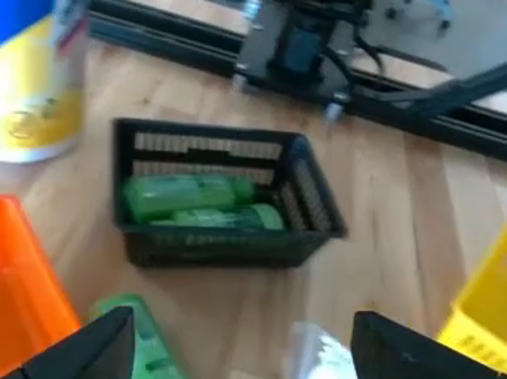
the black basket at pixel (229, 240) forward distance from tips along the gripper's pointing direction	0.211 metres
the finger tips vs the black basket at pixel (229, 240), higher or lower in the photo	lower
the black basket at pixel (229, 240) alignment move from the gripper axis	0.007 metres right, 0.045 metres down
